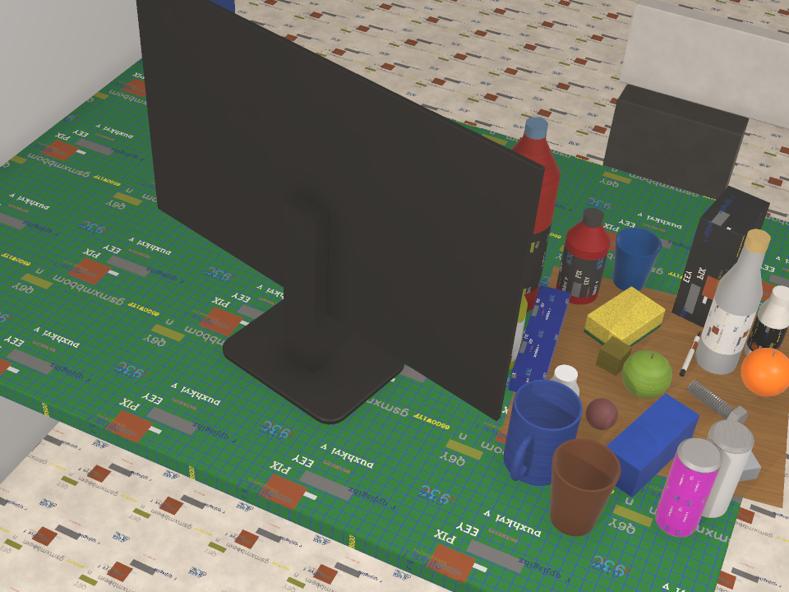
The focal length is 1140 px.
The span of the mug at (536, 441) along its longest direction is 0.14 m.
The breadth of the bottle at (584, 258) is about 0.06 m.
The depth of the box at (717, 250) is 1.61 m.
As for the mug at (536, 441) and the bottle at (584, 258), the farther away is the bottle.
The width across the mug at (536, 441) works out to 0.08 m.
